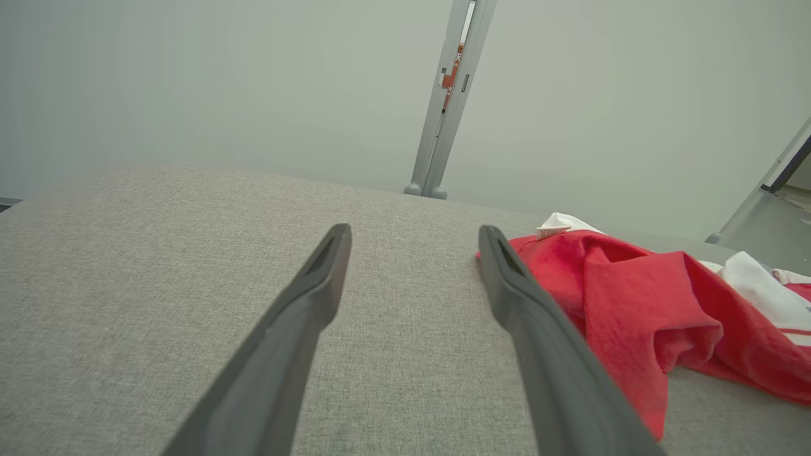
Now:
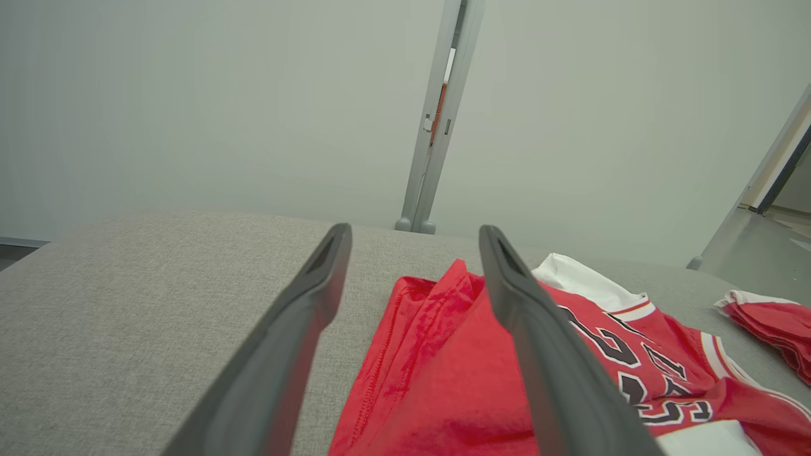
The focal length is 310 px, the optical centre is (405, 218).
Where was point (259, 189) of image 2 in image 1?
[259, 148]
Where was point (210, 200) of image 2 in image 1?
[207, 160]
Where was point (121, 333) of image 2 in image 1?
[96, 302]
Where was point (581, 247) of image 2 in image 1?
[598, 219]
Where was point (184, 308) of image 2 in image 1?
[171, 275]
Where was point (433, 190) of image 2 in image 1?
[446, 154]
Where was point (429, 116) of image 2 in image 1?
[446, 71]
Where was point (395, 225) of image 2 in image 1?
[405, 190]
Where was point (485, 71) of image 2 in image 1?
[510, 19]
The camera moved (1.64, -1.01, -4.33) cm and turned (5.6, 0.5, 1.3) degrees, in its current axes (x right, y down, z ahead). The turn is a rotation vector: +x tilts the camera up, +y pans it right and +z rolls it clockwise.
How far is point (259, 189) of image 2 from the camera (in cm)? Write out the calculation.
Same point in image 1: (259, 148)
Lens distortion: small
With the camera's turn undone = (259, 148) rotated by (-5.6, -0.5, -1.3) degrees = (257, 182)
Shift in y = 182 - 189 = -7 px, too small to triangulate
Depth ≈ 71.6 cm
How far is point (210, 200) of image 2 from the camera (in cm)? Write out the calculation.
Same point in image 1: (207, 160)
Lens distortion: small
With the camera's turn undone = (207, 160) rotated by (-5.6, -0.5, -1.3) degrees = (205, 195)
Shift in x = 205 - 210 = -5 px, too small to triangulate
Depth ≈ 71.3 cm
